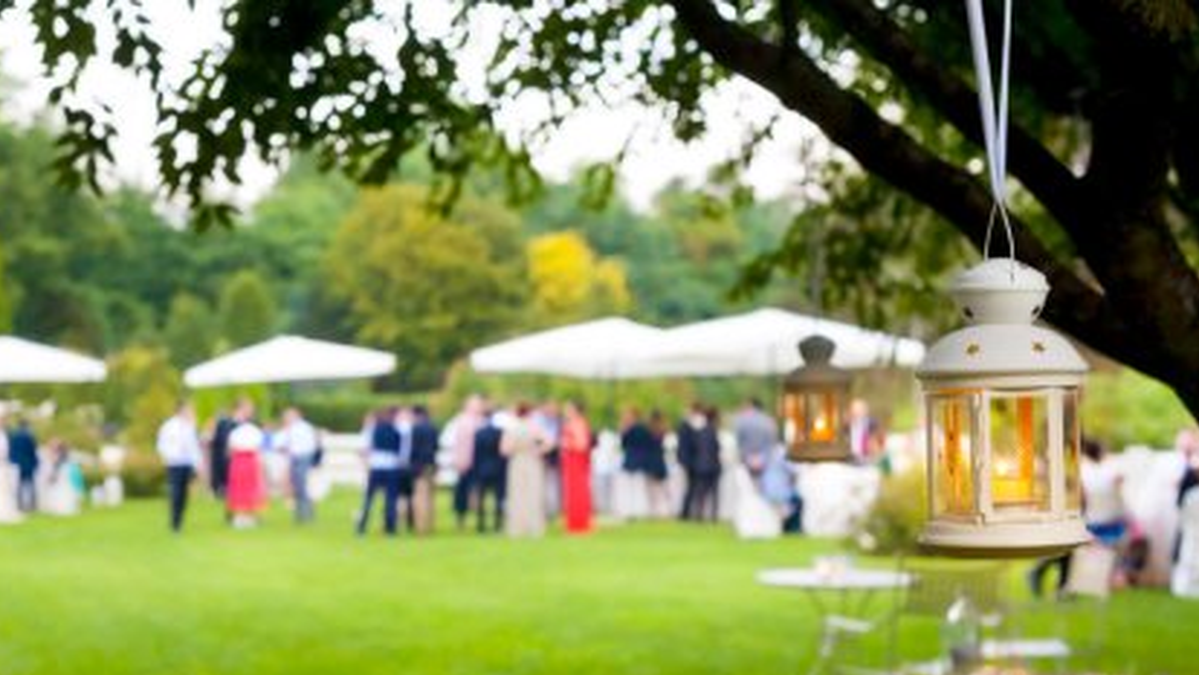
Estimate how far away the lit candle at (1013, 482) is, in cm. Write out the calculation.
Edges: (1003, 459), (1003, 505)
Physical size: about 8.2 cm
Size in pixels = 505 - 459 = 46 px
Focal length: about 2460 px
Distance from the camera = focal length * physical size / size in pixels = 2460 * 8.2 / 46 = 438.5 cm
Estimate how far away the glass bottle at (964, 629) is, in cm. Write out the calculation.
Edges: (962, 593), (962, 673)
Physical size: about 36.1 cm
Size in pixels = 673 - 593 = 80 px
Distance from the camera = focal length * physical size / size in pixels = 2460 * 36.1 / 80 = 1110.1 cm
